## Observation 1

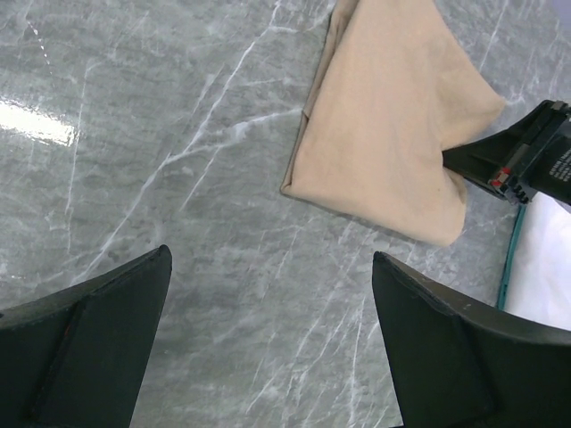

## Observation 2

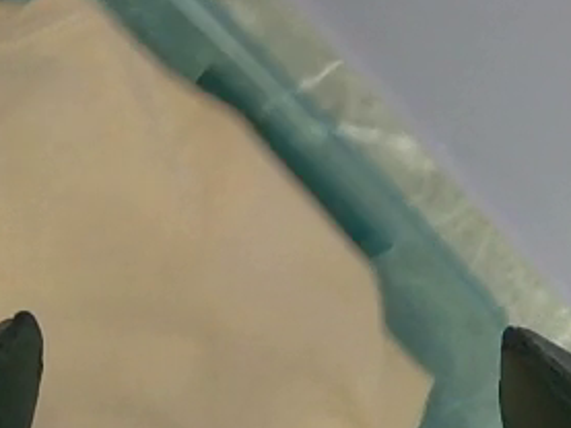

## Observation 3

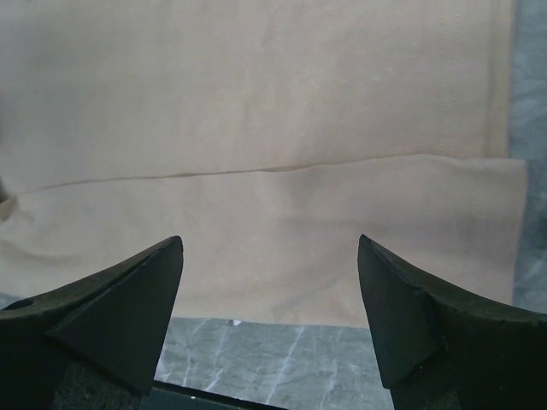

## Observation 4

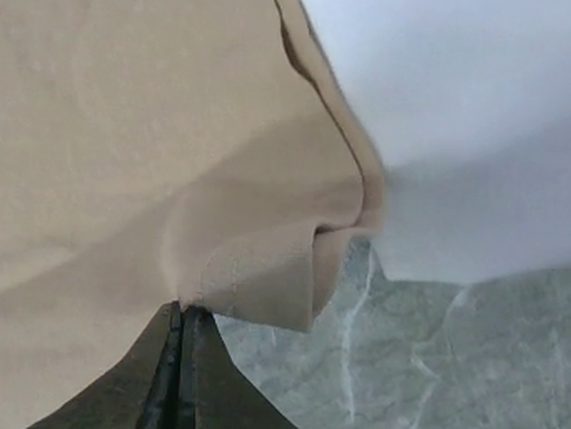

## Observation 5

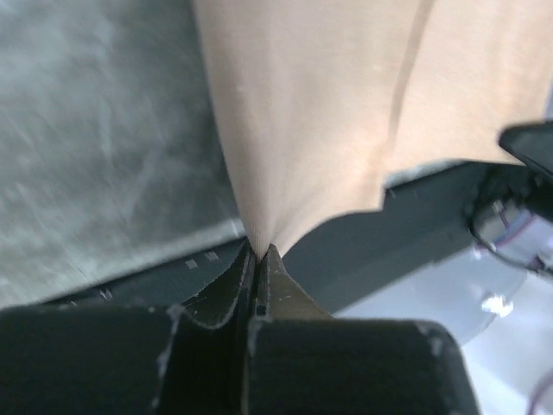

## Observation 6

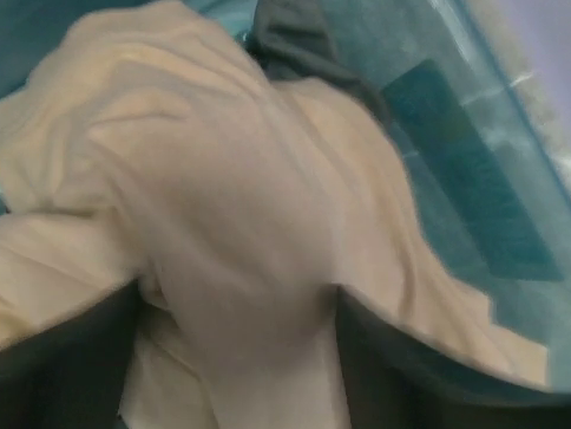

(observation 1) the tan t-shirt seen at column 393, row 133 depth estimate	36 centimetres
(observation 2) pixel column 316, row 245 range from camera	34 centimetres
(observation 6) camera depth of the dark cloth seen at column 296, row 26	24 centimetres
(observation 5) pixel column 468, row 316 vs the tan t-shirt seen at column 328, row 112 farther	Pixel column 468, row 316
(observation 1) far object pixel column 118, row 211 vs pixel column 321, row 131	Pixel column 321, row 131
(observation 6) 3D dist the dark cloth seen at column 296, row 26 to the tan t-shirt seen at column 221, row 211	14 centimetres
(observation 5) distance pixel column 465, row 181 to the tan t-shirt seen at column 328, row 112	18 centimetres
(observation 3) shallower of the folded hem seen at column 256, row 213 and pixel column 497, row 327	Pixel column 497, row 327
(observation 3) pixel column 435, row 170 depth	18 centimetres
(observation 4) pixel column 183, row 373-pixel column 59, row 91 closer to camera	Pixel column 183, row 373
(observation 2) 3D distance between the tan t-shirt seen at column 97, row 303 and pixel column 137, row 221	3 centimetres
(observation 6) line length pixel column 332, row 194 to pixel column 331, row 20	14 centimetres
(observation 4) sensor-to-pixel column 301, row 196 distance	21 centimetres
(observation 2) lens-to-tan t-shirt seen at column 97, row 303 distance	28 centimetres
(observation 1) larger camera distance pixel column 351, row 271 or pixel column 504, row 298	Pixel column 504, row 298
